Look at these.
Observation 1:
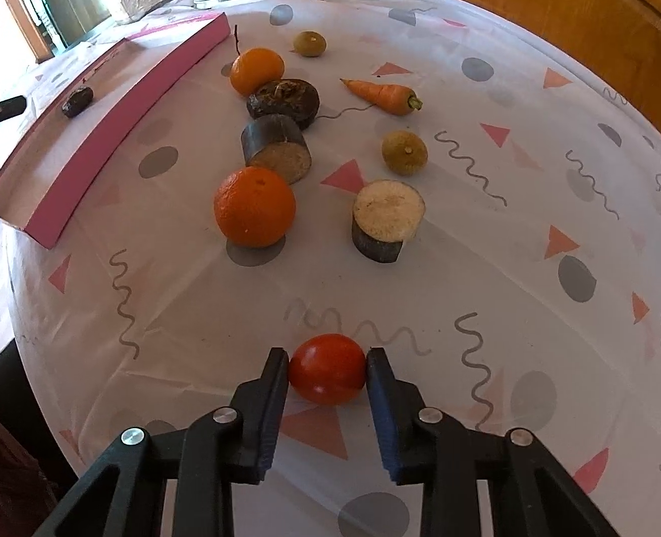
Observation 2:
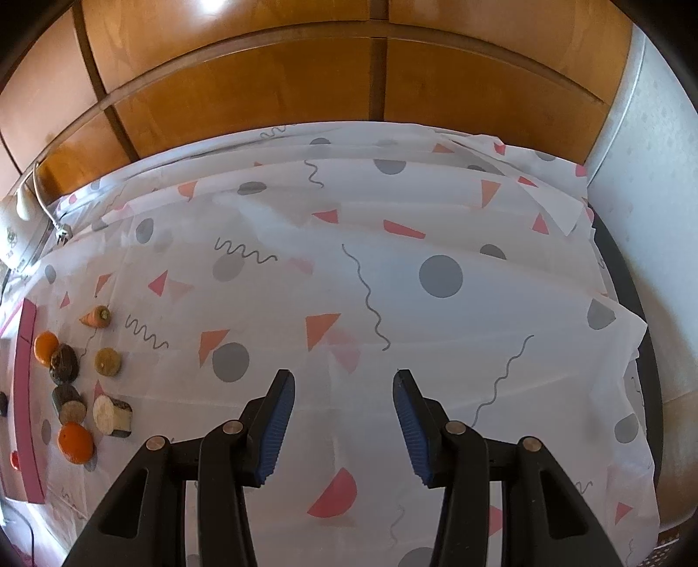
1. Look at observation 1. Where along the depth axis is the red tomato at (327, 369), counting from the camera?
Estimated at 108 mm.
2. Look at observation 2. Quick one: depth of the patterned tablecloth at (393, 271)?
189 mm, roughly.
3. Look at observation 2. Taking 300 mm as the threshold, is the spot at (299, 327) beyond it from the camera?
No.
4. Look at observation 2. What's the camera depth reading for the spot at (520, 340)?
Roughly 166 mm from the viewpoint.
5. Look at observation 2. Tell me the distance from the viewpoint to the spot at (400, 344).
181 mm or so.
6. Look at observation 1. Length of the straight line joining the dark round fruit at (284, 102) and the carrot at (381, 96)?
Best guess: 68 mm.
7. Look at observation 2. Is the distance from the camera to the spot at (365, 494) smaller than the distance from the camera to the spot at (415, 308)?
Yes.
